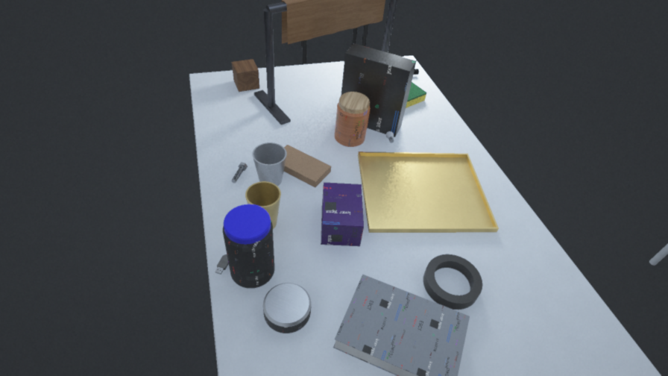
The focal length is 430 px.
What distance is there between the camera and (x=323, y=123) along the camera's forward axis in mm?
1165

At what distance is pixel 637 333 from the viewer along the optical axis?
170.9cm

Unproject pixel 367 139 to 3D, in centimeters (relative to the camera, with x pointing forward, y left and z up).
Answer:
(113.3, -9.0, 13.0)

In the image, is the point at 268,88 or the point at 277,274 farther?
the point at 268,88

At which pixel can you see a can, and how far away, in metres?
[287,307], 0.742 metres

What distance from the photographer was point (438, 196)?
100.0 centimetres

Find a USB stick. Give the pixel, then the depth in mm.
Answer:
(222,264), 824 mm

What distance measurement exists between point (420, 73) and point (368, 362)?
3.175 feet

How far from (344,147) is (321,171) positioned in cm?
13.3

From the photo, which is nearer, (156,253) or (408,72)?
(408,72)

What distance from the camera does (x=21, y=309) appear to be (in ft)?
5.220

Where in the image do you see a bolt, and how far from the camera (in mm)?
[239, 171], 993 mm

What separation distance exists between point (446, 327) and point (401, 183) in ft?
1.246

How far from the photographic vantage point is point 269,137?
1107 millimetres

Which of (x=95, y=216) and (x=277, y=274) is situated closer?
(x=277, y=274)

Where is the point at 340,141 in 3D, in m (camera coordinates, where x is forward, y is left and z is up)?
(1.095, -0.016, 0.120)

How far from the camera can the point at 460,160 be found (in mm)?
1095

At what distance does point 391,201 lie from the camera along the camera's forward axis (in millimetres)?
979

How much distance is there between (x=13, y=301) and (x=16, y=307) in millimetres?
33

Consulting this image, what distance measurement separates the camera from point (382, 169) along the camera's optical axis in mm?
1050
